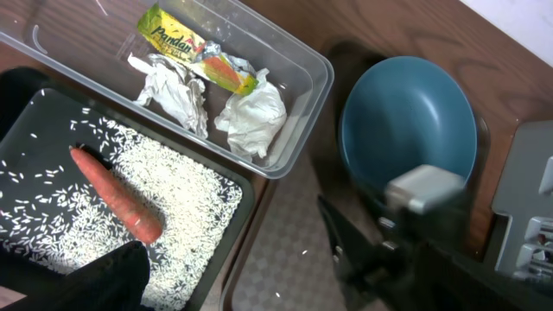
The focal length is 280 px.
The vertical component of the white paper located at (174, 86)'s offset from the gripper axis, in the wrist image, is 0.008 metres up.
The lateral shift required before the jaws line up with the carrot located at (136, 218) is 0.148 metres to the left.
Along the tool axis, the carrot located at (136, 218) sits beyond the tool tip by 0.162 metres.
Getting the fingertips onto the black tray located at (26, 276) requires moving 0.250 metres to the left, 0.158 metres down and 0.124 metres forward.
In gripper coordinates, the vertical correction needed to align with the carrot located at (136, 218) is 0.116 metres down.
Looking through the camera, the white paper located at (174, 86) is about 0.295 metres away.
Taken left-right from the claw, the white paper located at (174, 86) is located 0.110 metres to the left.
